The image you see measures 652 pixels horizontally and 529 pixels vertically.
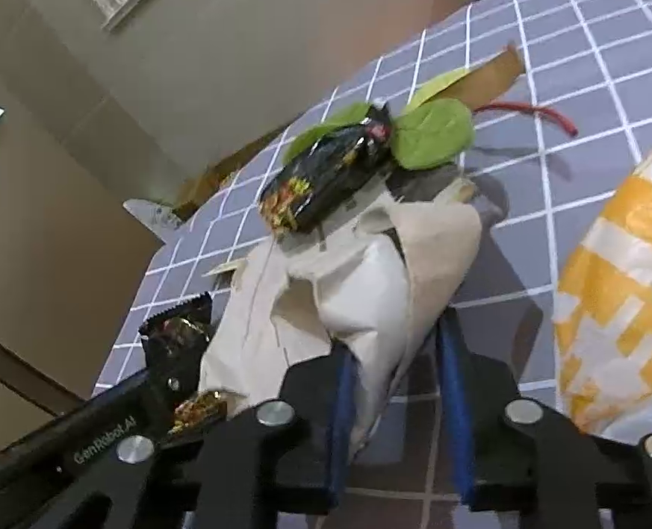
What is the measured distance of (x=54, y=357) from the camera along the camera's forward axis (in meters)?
0.743

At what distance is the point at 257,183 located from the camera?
0.317 meters

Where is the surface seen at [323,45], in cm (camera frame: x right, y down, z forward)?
(-1.6, -53.1, 103.8)

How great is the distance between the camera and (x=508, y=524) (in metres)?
0.109

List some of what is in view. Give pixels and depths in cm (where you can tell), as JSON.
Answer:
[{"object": "red strip", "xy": [539, 111], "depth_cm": 18.8}, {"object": "crumpled beige paper bag", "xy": [344, 286]}]

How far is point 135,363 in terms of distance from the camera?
10.78 inches

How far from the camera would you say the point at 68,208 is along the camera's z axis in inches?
34.08

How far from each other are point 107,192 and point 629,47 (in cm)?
103.4

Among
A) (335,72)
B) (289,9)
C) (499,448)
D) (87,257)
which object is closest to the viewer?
(499,448)

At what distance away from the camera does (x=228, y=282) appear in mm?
260

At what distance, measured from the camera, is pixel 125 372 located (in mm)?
276

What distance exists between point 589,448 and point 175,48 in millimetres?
1262

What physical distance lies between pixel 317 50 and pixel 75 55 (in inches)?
29.05

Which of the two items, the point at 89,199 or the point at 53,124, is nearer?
the point at 89,199

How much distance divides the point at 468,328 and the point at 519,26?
20.7 cm

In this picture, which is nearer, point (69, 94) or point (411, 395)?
point (411, 395)

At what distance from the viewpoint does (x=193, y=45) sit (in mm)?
1072

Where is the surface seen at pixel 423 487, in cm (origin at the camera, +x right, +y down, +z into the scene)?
(2.8, 7.2, 13.2)
